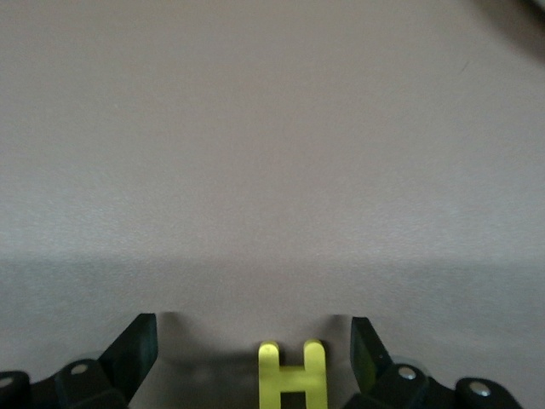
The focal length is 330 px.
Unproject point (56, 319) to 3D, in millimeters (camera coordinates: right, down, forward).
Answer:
(-102, 52, 152)

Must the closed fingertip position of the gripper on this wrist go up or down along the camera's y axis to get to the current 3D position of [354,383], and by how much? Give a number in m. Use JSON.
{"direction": "down", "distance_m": 0.018}

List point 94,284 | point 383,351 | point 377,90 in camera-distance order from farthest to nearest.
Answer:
point 377,90 → point 94,284 → point 383,351

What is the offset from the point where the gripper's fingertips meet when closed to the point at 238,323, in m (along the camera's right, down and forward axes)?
(-0.007, -0.008, -0.010)

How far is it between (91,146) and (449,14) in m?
0.207

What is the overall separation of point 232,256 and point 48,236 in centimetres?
9.0

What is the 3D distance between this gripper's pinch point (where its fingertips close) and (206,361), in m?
0.026

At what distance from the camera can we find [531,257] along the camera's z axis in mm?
162

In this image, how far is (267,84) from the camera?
0.175 meters

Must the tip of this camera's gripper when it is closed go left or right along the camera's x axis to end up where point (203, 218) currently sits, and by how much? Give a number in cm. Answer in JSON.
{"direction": "left", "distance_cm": 2.5}

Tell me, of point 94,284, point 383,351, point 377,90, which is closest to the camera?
point 383,351

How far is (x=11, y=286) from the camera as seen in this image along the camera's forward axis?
15.4cm

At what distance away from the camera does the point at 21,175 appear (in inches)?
6.42

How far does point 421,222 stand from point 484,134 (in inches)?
2.37

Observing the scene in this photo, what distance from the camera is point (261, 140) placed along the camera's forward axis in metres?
0.169

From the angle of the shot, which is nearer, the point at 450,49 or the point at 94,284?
the point at 94,284

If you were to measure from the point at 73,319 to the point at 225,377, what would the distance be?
0.075m

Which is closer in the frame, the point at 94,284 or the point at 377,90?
the point at 94,284

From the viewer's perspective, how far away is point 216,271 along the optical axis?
15.8 cm

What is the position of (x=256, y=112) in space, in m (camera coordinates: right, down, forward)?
(-0.010, -0.050, 0.172)

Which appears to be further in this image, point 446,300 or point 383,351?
point 446,300

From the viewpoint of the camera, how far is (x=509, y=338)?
0.156m

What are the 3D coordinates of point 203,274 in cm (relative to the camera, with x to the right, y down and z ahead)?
(-3.4, 3.2, 15.7)

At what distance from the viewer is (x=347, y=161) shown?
0.553 feet

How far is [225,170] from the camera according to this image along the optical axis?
0.166 m

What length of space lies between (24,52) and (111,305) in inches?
5.59
